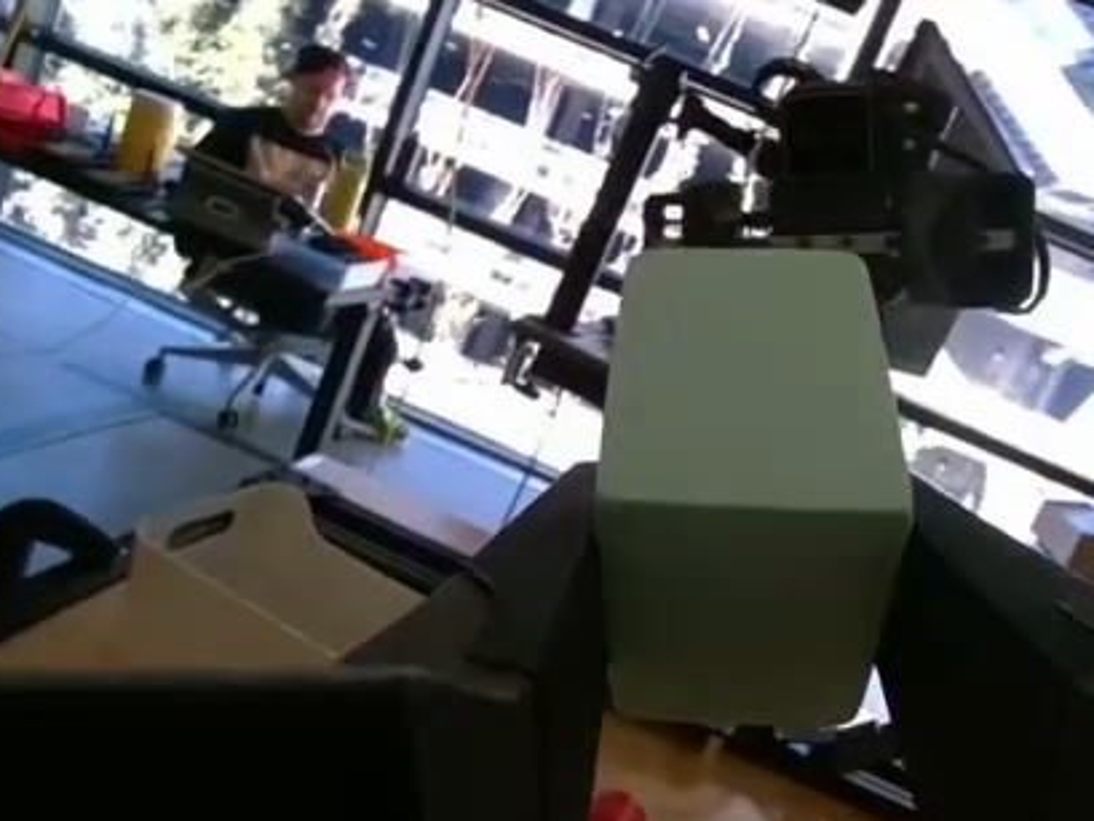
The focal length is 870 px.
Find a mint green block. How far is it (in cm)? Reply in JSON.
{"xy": [755, 488], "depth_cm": 8.1}
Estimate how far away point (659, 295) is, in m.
0.10
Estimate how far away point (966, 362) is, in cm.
350.3
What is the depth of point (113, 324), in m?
3.40
